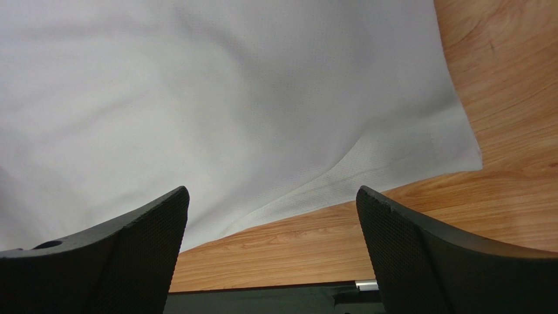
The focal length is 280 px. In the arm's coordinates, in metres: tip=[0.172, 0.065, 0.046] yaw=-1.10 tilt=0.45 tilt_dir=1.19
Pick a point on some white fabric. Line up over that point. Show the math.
White fabric: pixel (216, 96)
Going straight down, the gripper lands at: (292, 155)
Error right in the image ≈ -0.050 m
Error up in the image ≈ 0.034 m
Image right, in the arm's axes = (cos(yaw), sin(yaw)) = (cos(-1.10), sin(-1.10)) = (0.454, -0.891)
Image up, in the arm's axes = (-sin(yaw), cos(yaw)) = (0.891, 0.454)
Move = error right × image right + error up × image up = -0.050 × (0.454, -0.891) + 0.034 × (0.891, 0.454) = (0.008, 0.060) m
Goal = tip + move = (0.172, 0.065) + (0.008, 0.060) = (0.180, 0.125) m
Length of the move = √(0.008² + 0.060²) = 0.061 m
Lined up before the move (within 0.02 m)? 0.061 ≥ 0.02, so no
